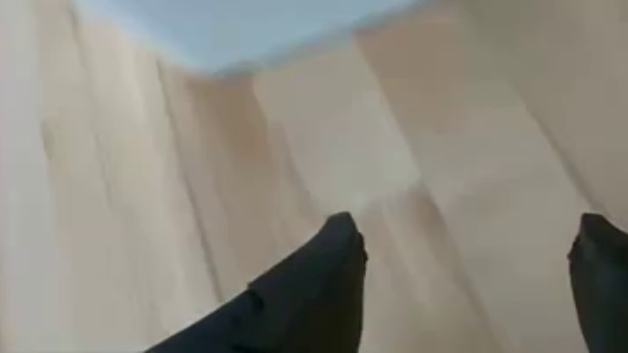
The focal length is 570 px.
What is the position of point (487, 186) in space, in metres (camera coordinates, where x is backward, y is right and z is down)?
(-0.181, 0.057, 0.003)

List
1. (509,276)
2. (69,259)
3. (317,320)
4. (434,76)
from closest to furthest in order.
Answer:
(317,320) < (509,276) < (434,76) < (69,259)

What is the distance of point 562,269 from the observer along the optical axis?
0.165 m

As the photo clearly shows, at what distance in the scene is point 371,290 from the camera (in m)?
0.182

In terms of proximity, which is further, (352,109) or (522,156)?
(352,109)

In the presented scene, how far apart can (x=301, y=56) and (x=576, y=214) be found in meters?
0.118

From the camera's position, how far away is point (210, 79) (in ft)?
0.766

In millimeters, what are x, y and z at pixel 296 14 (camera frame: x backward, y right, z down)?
(-207, -6, -59)

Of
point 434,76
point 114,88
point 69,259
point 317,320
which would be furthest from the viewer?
point 114,88

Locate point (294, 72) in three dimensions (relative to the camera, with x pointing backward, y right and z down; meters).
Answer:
(-0.222, -0.007, -0.040)

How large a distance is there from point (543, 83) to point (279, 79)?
99 millimetres

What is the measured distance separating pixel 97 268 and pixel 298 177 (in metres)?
0.079

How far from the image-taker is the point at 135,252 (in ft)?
0.707

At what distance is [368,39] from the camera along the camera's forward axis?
8.53 inches

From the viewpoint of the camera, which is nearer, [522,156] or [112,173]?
[522,156]

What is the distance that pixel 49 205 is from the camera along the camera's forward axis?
0.772ft

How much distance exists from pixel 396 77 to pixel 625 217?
9.3 centimetres

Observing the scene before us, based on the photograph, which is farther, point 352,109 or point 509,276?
point 352,109

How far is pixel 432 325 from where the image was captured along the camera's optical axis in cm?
17.2

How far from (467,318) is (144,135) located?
0.464 feet

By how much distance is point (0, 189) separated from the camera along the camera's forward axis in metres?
0.245

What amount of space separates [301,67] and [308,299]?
0.525ft

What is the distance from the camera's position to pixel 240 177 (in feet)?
0.698
